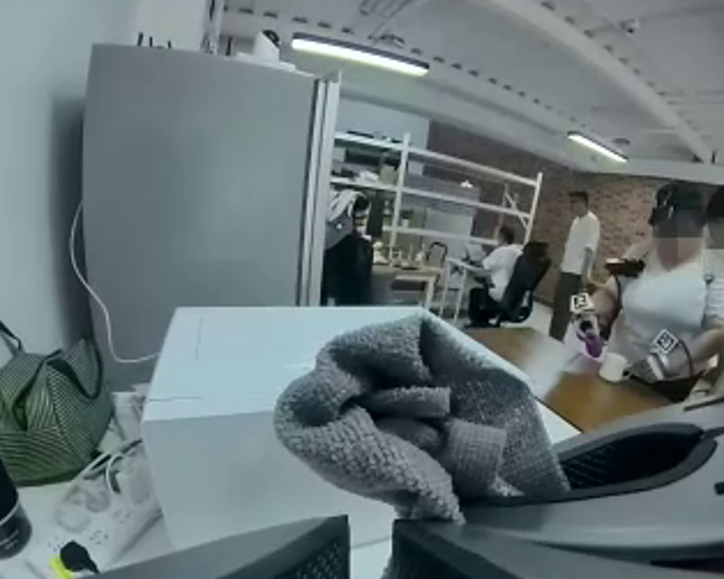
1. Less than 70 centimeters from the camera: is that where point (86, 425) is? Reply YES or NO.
YES
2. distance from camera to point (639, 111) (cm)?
Roughly 281 centimeters
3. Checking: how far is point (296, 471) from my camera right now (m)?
Roughly 0.31 meters
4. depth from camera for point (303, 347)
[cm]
Roughly 40 centimeters
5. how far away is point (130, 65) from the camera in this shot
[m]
Roughly 0.57 meters
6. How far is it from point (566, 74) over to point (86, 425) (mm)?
Roughly 3955 millimeters
